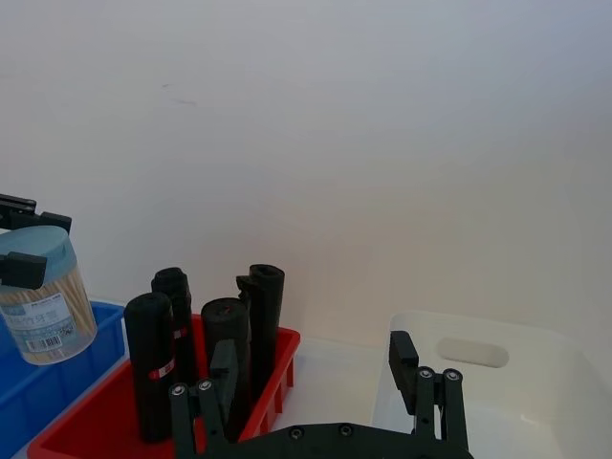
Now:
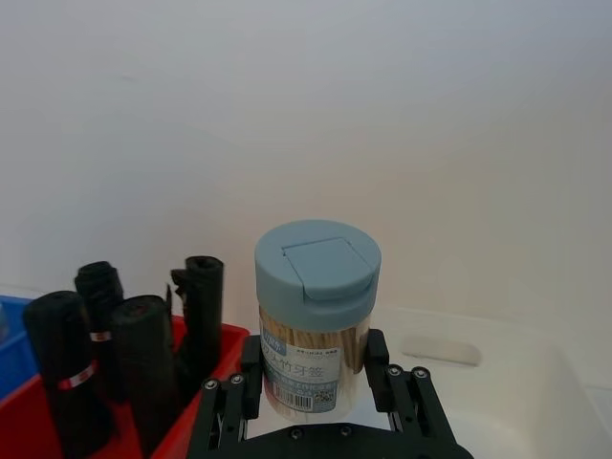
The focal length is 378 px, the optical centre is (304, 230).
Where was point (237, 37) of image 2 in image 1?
[296, 73]
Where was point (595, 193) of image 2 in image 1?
[606, 218]
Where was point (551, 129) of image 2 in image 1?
[570, 163]
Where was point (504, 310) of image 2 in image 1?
[523, 318]
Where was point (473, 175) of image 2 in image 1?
[501, 200]
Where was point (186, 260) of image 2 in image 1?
[250, 268]
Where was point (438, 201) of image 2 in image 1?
[469, 221]
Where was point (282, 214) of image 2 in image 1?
[326, 229]
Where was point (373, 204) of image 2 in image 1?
[410, 222]
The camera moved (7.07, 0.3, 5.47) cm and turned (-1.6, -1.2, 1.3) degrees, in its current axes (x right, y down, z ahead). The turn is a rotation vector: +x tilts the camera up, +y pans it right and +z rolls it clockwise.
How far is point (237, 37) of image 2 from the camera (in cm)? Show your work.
Same point in image 1: (296, 73)
Lens distortion: small
Without the rotation = (296, 73) rotated by (1.6, 1.2, -1.3) degrees = (300, 61)
Parallax in x = 300 - 237 = 63 px
Pixels from centre = 300 - 304 = -4 px
Depth = (focal length · move right - pixels from centre · move ahead) / parallax = (378 · 7.07 - (-4) · 5.47) / 63 = (2672.46 - (-21.88)) / 63 = 2694.34 / 63 = 42.8 cm
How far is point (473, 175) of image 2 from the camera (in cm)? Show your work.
Same point in image 1: (501, 200)
Lens distortion: small
Without the rotation = (501, 200) rotated by (1.6, 1.2, -1.3) degrees = (511, 184)
Parallax in x = 511 - 473 = 38 px
Pixels from centre = 511 - 304 = 207 px
Depth = (focal length · move right - pixels from centre · move ahead) / parallax = (378 · 7.07 - 207 · 5.47) / 38 = (2672.46 - 1132.29) / 38 = 1540.17 / 38 = 40.5 cm
